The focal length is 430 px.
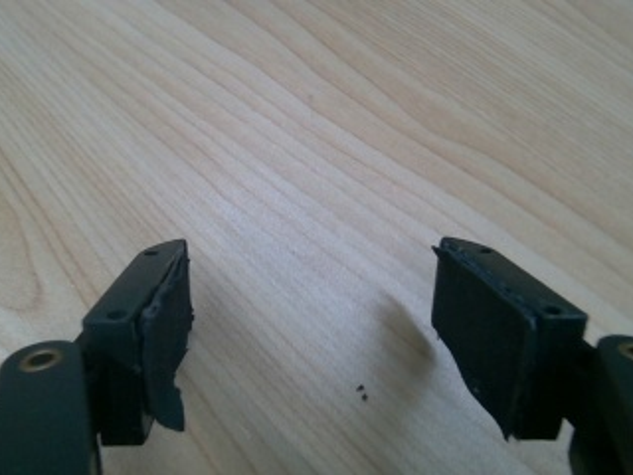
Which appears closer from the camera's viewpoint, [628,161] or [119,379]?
[119,379]

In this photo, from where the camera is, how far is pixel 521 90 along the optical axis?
0.535 ft

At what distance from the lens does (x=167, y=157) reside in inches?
4.96

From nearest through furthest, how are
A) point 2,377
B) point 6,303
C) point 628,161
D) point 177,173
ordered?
point 2,377 → point 6,303 → point 177,173 → point 628,161

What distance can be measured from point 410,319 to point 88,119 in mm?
112

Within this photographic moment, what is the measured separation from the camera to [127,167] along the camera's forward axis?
0.401 ft

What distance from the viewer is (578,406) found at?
6.7 centimetres

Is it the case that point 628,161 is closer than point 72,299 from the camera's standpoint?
No

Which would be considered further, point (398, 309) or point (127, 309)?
point (398, 309)

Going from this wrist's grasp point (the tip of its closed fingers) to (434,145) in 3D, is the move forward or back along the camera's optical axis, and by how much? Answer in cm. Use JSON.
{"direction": "forward", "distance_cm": 3.2}

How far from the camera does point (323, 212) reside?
0.126 metres

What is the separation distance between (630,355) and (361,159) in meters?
0.089

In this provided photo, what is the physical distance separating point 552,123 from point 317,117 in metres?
0.084

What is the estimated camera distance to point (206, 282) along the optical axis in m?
0.111

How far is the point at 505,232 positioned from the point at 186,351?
0.319ft

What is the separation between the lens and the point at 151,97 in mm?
135

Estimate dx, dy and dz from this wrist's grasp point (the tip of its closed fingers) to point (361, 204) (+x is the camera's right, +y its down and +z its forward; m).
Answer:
(0.014, -0.016, 0.017)

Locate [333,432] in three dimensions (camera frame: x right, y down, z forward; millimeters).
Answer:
(4, 45, 100)

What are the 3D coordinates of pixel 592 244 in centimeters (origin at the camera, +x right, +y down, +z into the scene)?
(8.3, 0.2, 13.7)

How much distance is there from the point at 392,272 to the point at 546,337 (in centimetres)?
5.7

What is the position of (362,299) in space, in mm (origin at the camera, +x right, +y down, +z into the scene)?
(12, 17, 116)

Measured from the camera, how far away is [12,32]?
0.456 ft

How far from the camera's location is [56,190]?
0.378 ft

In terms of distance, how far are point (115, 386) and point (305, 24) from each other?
0.479 feet

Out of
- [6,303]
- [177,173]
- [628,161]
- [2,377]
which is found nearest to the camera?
[2,377]

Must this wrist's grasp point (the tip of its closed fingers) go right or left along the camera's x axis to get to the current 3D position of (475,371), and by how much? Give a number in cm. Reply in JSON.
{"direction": "right", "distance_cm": 3.0}

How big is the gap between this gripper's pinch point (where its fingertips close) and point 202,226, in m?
0.032
